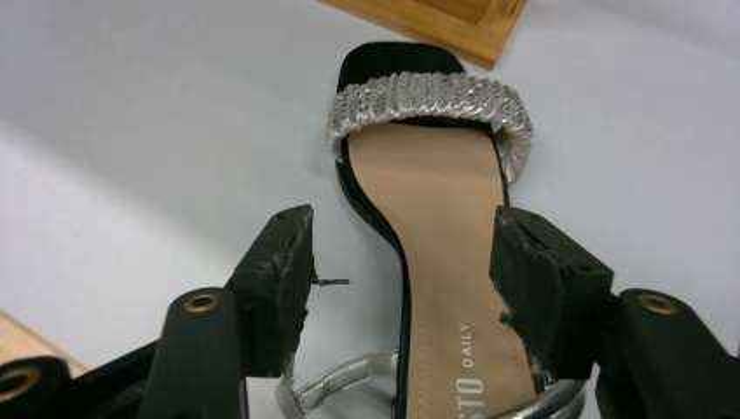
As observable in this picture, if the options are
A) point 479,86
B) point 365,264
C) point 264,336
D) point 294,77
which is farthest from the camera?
point 294,77

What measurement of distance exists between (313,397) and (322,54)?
0.194m

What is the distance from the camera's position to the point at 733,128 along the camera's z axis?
221 millimetres

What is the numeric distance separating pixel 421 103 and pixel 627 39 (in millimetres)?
175

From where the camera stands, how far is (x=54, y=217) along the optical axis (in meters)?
0.201

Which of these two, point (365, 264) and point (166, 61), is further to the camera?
point (166, 61)

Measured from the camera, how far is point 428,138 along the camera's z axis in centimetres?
19.8

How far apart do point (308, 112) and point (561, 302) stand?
18.5 centimetres

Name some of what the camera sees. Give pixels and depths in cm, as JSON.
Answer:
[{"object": "three-tier bamboo shoe rack", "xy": [437, 18], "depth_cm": 23.9}]

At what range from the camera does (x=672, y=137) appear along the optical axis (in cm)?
21.9

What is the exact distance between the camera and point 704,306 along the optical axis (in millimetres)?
186

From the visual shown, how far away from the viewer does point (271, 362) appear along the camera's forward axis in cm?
7.4

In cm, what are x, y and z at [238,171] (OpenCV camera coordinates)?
(-7.3, -2.1, 21.0)

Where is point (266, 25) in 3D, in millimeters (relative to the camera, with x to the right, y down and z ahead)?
(-68, -121, 248)

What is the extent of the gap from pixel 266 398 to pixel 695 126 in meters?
0.278

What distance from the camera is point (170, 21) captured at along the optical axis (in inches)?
9.82

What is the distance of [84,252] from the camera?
195 millimetres

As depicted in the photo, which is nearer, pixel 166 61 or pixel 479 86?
pixel 479 86
